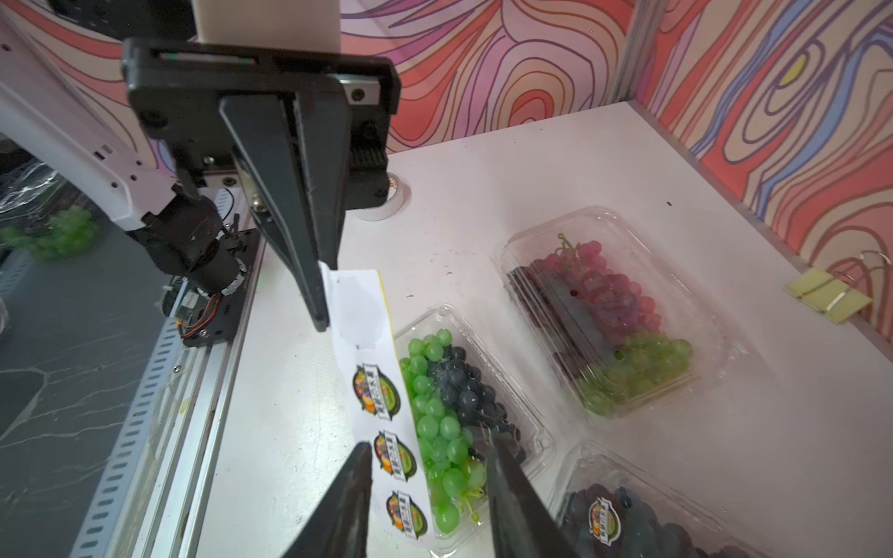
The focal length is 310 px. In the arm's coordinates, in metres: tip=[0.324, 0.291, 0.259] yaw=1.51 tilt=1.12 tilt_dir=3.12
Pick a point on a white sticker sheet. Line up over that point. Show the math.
White sticker sheet: at (373, 377)
Spot straight below the gripper: (451, 505)
Gap right in the image ≈ -0.019 m
Gap up in the image ≈ 0.021 m
Image right, in the arm's axes = (cos(yaw), sin(yaw)) = (cos(1.51), sin(1.51)) = (0.061, 0.998)
Image up, in the arm's axes = (-sin(yaw), cos(yaw)) = (-0.998, 0.061)
Move = gap right × image right + gap up × image up = -0.019 × (0.061, 0.998) + 0.021 × (-0.998, 0.061) = (-0.022, -0.018) m
Target = tip + move = (0.324, 0.291) + (-0.022, -0.018) = (0.302, 0.273) m
Distance to move = √((-0.022)² + (-0.018)²) = 0.028 m
Lined up before moving (within 0.02 m)? 0.028 ≥ 0.02, so no
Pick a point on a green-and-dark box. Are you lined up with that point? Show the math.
Green-and-dark box: at (459, 410)
Spot straight below the gripper: (451, 505)
Gap right in the image ≈ 0.009 m
Gap up in the image ≈ 0.072 m
Image right, in the arm's axes = (cos(yaw), sin(yaw)) = (cos(1.51), sin(1.51)) = (0.061, 0.998)
Image up, in the arm's axes = (-sin(yaw), cos(yaw)) = (-0.998, 0.061)
Move = gap right × image right + gap up × image up = 0.009 × (0.061, 0.998) + 0.072 × (-0.998, 0.061) = (-0.071, 0.013) m
Target = tip + move = (0.324, 0.291) + (-0.071, 0.013) = (0.253, 0.304) m
Distance to move = √((-0.071)² + 0.013²) = 0.072 m
Lined up (within 0.02 m)? 0.072 ≥ 0.02, so no
